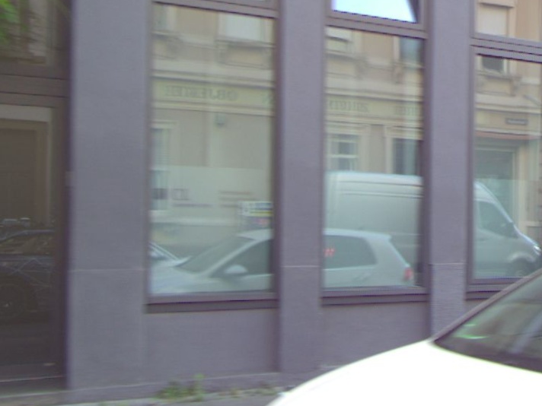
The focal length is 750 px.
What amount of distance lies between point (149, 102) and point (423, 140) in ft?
7.98

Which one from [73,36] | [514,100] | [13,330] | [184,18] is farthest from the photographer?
[514,100]

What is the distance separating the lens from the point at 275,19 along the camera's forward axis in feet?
20.9

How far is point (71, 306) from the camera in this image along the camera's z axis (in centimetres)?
588

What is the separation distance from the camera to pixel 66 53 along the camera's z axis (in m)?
5.90

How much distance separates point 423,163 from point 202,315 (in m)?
2.31

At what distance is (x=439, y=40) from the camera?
6814 mm

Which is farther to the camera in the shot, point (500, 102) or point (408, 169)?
point (500, 102)

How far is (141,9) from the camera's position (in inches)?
238

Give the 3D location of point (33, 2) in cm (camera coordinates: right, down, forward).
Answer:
(-182, -153, 643)

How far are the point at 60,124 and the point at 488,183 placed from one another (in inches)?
158

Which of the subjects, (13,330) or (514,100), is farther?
(514,100)

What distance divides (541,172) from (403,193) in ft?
4.83

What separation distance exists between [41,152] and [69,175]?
57cm

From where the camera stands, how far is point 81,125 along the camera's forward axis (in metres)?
5.95

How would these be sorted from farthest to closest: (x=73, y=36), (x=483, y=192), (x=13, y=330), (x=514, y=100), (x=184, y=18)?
(x=514, y=100) > (x=483, y=192) > (x=184, y=18) > (x=13, y=330) > (x=73, y=36)

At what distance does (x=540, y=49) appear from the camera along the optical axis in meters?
7.17

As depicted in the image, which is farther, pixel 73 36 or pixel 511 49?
pixel 511 49

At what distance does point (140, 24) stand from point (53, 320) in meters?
2.34

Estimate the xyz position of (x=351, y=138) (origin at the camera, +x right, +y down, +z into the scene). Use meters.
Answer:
(0.80, -0.60, 7.29)

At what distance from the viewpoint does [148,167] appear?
6.30 m

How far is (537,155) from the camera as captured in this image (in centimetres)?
722

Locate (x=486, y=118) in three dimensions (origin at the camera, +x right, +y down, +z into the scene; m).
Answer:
(2.30, -0.87, 7.75)
